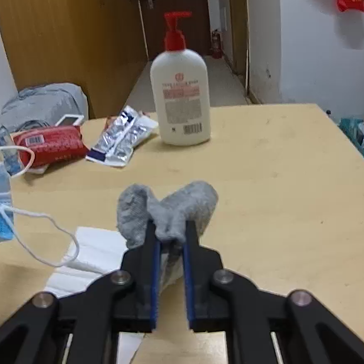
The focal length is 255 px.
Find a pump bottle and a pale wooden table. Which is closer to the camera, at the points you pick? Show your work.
Pump bottle: at (180, 100), depth ≈ 35.0 cm
Pale wooden table: at (274, 191), depth ≈ 29.4 cm
Depths: 29.4 < 35.0
Closer: pale wooden table
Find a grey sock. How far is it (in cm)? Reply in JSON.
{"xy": [170, 207], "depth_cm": 12.2}
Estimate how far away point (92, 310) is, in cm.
6.3
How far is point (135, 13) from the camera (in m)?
3.155
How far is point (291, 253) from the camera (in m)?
0.221
